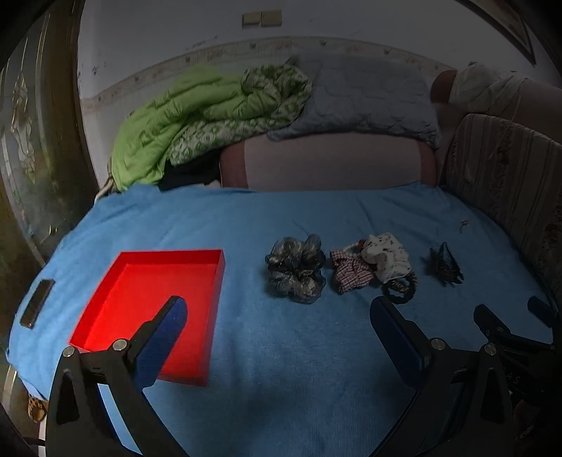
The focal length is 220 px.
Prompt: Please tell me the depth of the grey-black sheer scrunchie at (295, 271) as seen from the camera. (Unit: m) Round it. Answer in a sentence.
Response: The grey-black sheer scrunchie at (295, 271) is at a depth of 0.33 metres.

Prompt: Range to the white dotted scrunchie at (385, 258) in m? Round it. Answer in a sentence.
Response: Measured from the camera, the white dotted scrunchie at (385, 258) is 0.30 metres away.

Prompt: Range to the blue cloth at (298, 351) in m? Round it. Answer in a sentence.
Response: The scene depth at the blue cloth at (298, 351) is 0.24 metres.

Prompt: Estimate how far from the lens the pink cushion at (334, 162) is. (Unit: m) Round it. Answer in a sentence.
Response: The pink cushion at (334, 162) sits 0.65 metres from the camera.

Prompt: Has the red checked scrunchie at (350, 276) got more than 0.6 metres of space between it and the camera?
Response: No

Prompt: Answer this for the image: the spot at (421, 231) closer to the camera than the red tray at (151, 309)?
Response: No

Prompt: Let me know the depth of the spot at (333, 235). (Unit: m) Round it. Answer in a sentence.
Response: In this image, the depth of the spot at (333, 235) is roughly 0.45 metres.

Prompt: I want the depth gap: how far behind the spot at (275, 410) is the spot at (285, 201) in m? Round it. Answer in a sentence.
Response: The depth gap between the spot at (275, 410) and the farther spot at (285, 201) is 0.42 metres.

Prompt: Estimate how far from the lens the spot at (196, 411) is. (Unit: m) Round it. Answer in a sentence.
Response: The scene depth at the spot at (196, 411) is 0.17 metres.

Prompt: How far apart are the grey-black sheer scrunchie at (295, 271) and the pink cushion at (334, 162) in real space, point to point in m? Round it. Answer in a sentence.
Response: The pink cushion at (334, 162) lies at a distance from the grey-black sheer scrunchie at (295, 271) of about 0.46 metres.

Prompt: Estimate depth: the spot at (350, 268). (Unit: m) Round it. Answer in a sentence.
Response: The scene depth at the spot at (350, 268) is 0.33 metres.

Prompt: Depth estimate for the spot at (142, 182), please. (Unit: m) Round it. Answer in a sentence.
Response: The z-distance from the camera to the spot at (142, 182) is 0.65 metres.

